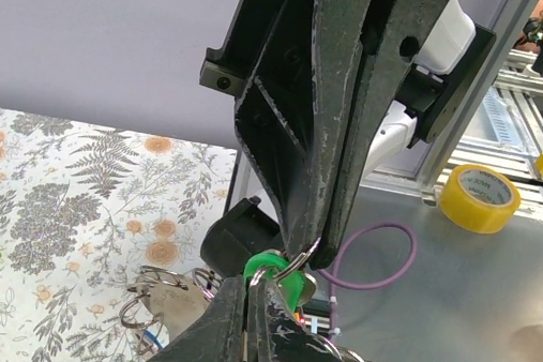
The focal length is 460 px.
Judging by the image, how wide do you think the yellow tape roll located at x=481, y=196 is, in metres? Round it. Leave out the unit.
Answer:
0.10
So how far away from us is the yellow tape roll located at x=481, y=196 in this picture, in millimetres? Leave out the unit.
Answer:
704
